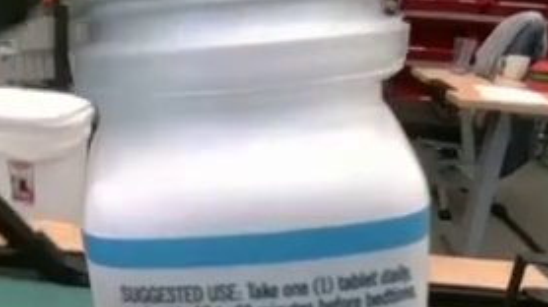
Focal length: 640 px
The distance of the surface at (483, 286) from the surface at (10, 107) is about 2.00 m.
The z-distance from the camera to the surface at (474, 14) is 3.92 m.
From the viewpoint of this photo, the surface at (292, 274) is 0.06 m away.
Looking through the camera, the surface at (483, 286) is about 0.68 m away.
